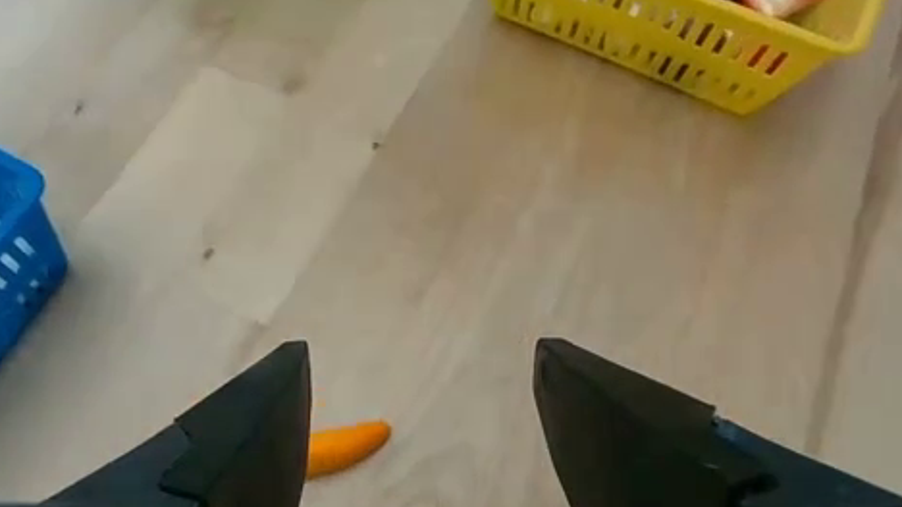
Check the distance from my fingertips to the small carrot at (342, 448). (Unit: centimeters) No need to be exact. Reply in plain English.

About 11 cm straight-line.

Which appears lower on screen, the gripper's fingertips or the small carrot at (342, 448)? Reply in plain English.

In the camera image, the small carrot at (342, 448) appears lower than the gripper's fingertips.

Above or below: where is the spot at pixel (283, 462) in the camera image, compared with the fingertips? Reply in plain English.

The spot at pixel (283, 462) appears below the fingertips in the camera image.

